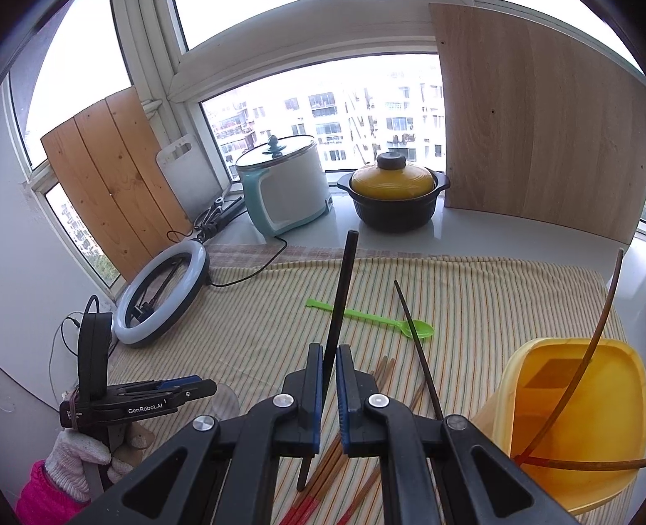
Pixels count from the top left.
please estimate depth for the point at (194,85)
Give it in m. Answer in a sentence. The depth of the point at (194,85) is 0.467 m.
Let me know the depth of the point at (171,148). Give it in m. Answer in a sentence. The distance from the camera to the point at (171,148) is 0.532 m.
Depth of the point at (121,160) from the viewer? Give it in m. Answer in a sentence. The camera sees the point at (121,160) at a depth of 0.409 m.
I'm checking: the point at (216,148) further than 0.3 m from the camera? Reply YES or NO. YES
